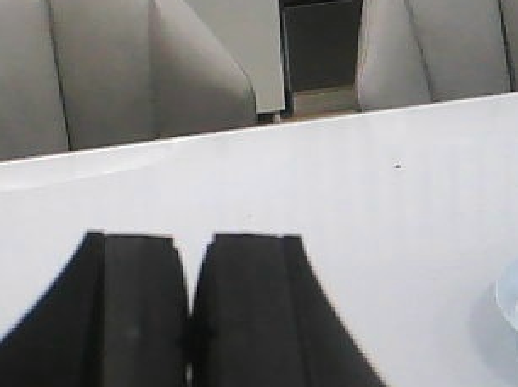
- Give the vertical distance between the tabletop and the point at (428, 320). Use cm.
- 0.0 cm
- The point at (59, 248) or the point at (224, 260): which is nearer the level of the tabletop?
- The point at (59, 248)
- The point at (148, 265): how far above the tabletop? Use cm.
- 22.8 cm
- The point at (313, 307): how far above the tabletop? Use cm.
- 22.5 cm
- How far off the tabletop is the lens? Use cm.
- 27.6 cm
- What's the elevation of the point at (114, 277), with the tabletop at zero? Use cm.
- 22.8 cm
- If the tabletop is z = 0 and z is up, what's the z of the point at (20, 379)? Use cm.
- 23.0 cm
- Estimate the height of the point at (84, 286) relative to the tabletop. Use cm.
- 22.9 cm
